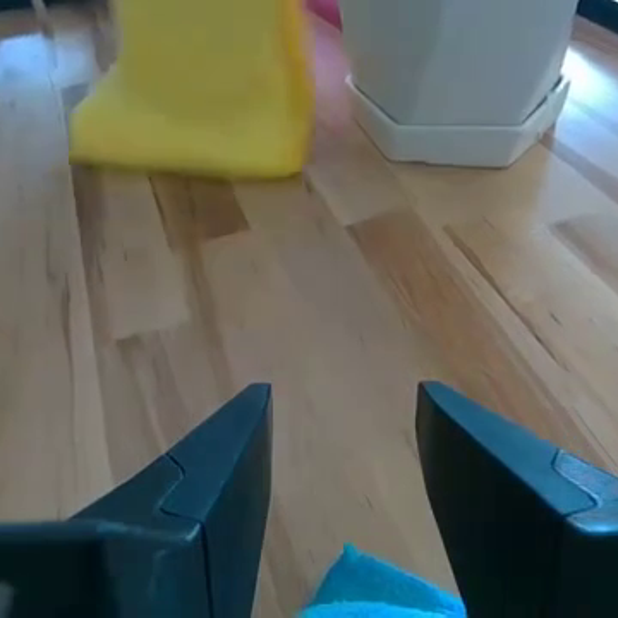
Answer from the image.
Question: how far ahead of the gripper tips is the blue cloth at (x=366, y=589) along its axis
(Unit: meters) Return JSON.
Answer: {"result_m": 0.022}

